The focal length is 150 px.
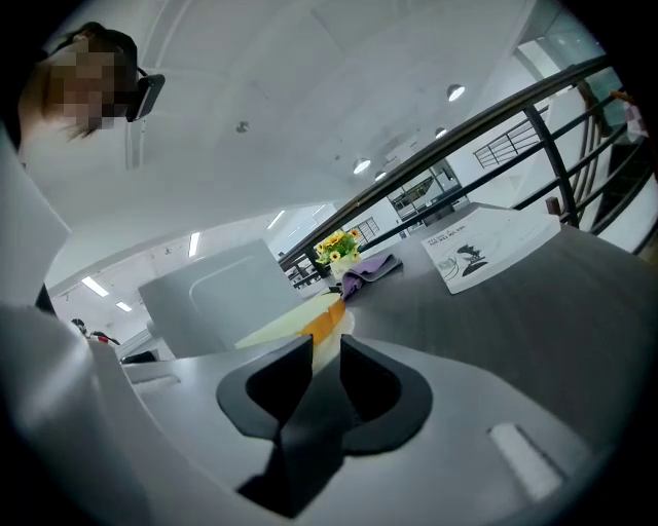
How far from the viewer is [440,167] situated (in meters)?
5.25

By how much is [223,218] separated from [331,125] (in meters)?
3.27

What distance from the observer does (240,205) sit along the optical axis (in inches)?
95.64

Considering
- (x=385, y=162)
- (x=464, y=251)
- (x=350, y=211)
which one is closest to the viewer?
(x=464, y=251)

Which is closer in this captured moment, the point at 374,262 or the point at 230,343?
the point at 230,343

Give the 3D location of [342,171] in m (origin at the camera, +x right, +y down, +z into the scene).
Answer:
(0.640, -3.135, 4.991)

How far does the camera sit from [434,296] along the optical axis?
0.19 m

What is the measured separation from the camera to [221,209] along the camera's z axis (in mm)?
2154

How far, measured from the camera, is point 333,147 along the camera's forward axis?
3.82m

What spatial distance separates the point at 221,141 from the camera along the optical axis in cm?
205.6

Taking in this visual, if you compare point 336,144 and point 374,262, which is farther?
point 336,144

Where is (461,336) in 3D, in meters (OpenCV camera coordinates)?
(0.129, 0.072, 0.110)

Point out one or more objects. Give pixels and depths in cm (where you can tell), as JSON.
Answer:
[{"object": "food", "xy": [309, 324]}, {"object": "purple cloth", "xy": [375, 268], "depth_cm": 42.8}]

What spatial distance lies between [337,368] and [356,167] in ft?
14.24

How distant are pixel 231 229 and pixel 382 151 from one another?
19.568 feet

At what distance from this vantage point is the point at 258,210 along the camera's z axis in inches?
106.02

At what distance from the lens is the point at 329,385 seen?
156 millimetres

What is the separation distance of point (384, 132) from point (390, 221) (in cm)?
327.3
